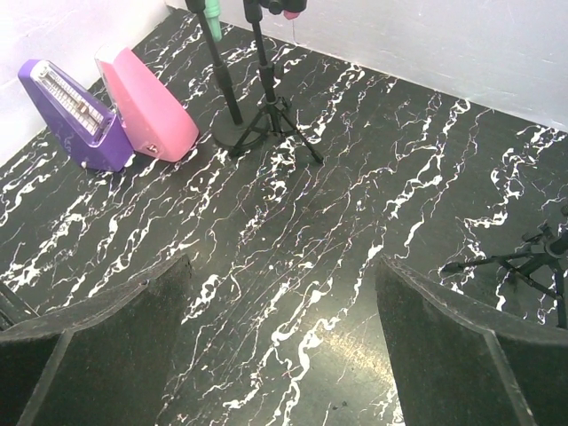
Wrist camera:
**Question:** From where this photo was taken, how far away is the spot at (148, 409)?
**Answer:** 10.5 cm.

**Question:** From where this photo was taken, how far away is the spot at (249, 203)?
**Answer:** 58.3 cm.

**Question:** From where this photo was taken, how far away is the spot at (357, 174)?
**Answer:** 58.2 cm.

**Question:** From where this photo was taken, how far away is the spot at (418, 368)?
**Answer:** 9.9 cm.

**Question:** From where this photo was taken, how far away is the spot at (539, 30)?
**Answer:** 48.7 cm.

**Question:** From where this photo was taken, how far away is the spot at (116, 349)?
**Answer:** 8.5 cm.

